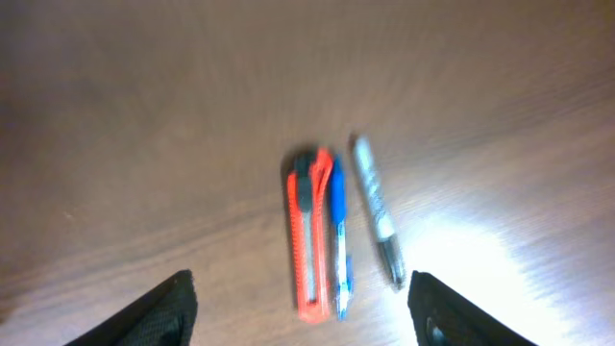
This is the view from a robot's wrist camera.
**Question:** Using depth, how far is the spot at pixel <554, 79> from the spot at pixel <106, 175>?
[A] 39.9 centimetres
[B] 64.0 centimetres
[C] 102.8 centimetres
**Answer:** A

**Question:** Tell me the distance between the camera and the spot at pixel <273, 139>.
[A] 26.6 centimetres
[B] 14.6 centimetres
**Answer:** A

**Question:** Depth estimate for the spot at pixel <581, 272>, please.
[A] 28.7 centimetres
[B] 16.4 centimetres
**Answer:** A

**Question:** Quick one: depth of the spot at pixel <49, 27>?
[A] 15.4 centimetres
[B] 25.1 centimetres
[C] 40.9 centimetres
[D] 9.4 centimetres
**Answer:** B

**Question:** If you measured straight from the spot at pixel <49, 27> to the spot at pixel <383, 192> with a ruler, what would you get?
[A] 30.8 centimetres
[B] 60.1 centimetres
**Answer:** A

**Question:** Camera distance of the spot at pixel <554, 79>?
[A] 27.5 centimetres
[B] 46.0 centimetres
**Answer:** A

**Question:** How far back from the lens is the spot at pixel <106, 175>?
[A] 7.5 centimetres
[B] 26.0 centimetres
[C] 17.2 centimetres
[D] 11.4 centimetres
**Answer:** B

